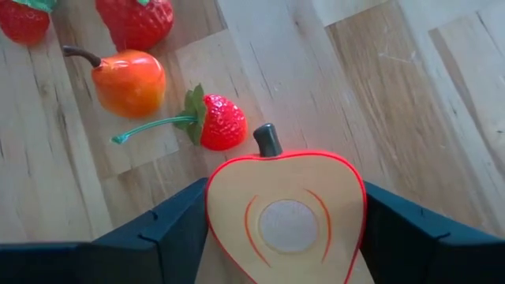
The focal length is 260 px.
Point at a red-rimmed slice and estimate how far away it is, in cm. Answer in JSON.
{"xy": [286, 199], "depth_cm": 8.7}
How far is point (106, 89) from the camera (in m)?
0.10
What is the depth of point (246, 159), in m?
0.09
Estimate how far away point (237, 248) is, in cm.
9.0
